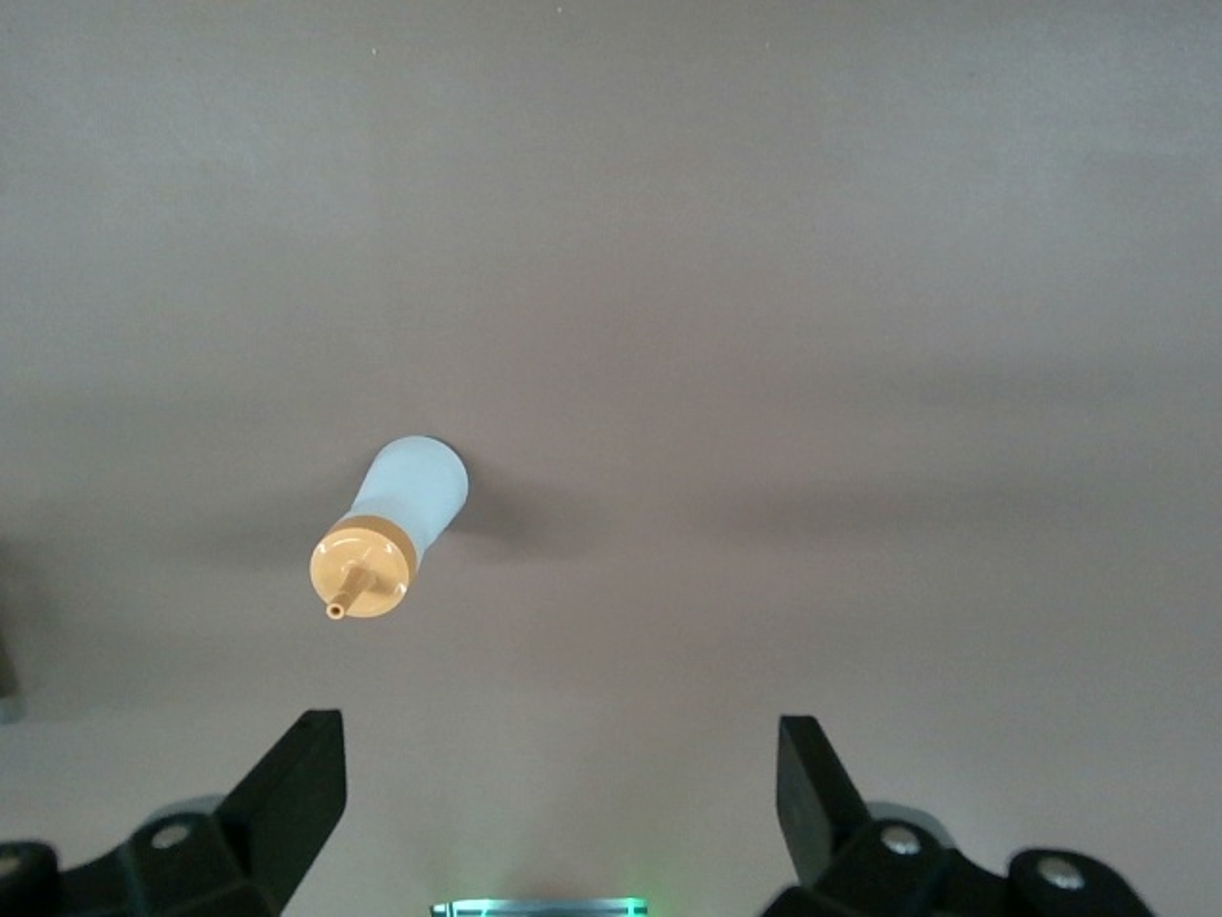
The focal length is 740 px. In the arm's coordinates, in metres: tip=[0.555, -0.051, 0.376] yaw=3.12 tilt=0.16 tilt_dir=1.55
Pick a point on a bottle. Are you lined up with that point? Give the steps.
Bottle: pixel (413, 491)
Going straight down, the gripper lands at: (594, 399)
Offset right in the image ≈ -0.110 m
Offset up in the image ≈ -0.039 m
Image right, in the arm's axes = (cos(yaw), sin(yaw)) = (cos(3.12), sin(3.12)) = (-1.000, 0.022)
Image up, in the arm's axes = (-sin(yaw), cos(yaw)) = (-0.022, -1.000)
Move = offset right × image right + offset up × image up = -0.110 × (-1.000, 0.022) + (-0.039) × (-0.022, -1.000) = (0.111, 0.037) m
New position = tip + move = (0.555, -0.051) + (0.111, 0.037) = (0.666, -0.014) m
Distance to move = √(0.111² + 0.037²) = 0.117 m
Lined up (within 0.02 m)? 0.117 ≥ 0.02, so no
